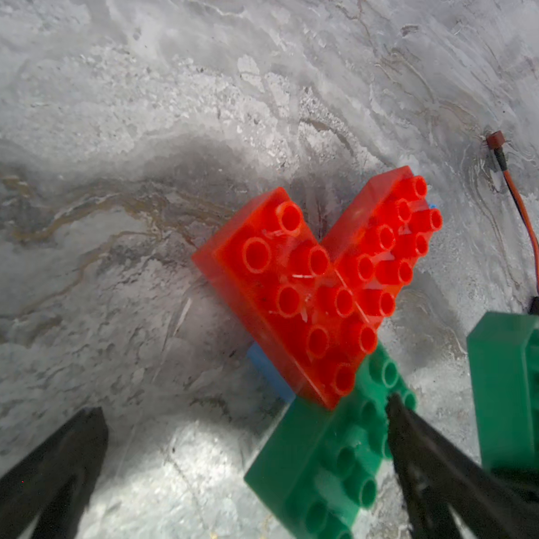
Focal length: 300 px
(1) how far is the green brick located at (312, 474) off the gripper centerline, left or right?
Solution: 1.9 cm right
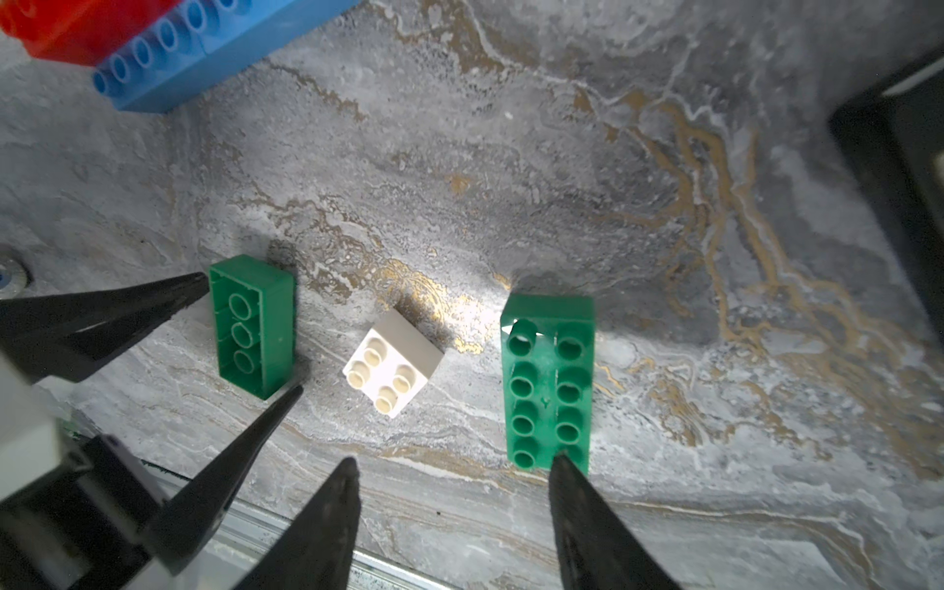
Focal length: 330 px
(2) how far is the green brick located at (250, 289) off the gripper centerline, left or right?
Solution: 10.3 cm left
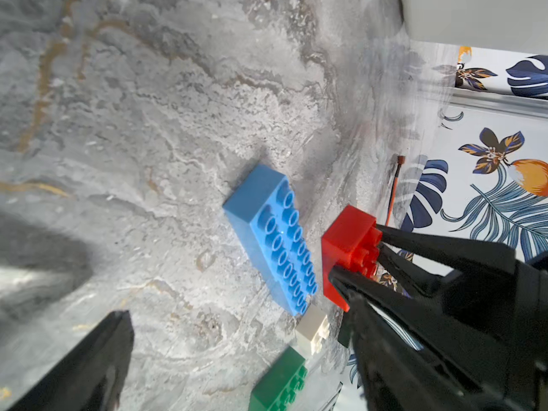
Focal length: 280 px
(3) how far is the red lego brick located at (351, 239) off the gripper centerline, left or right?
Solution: 7.6 cm right
